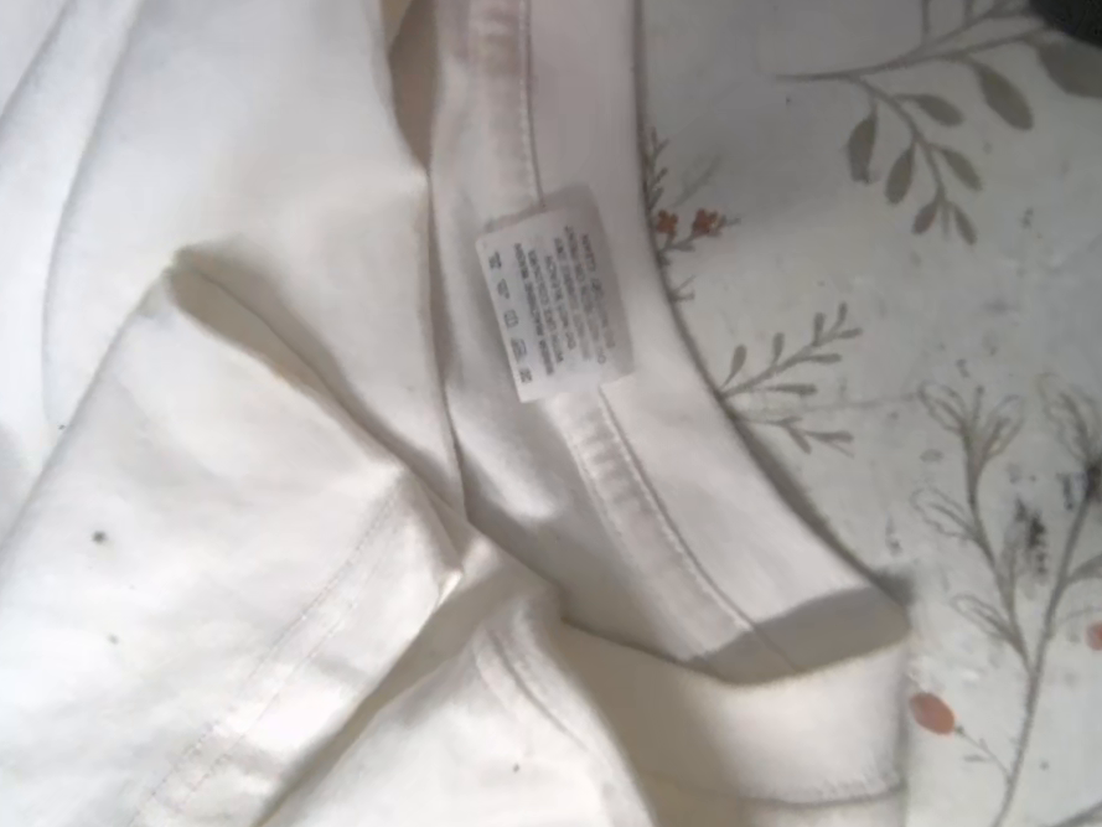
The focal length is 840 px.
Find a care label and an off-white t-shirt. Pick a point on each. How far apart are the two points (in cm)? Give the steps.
Care label: at (543, 264), depth ≈ 15.2 cm
Off-white t-shirt: at (114, 351), depth ≈ 16.8 cm
Gap in the image plane ≈ 8.7 cm
Depth gap = 16.8 − 15.2 = 1.6 cm
Distance = √(gap in the image plane² + depth gap²) = √(8.7² + 1.6²) = 8.8 cm
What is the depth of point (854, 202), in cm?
13.6
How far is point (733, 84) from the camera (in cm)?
13.9
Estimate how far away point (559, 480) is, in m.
0.165
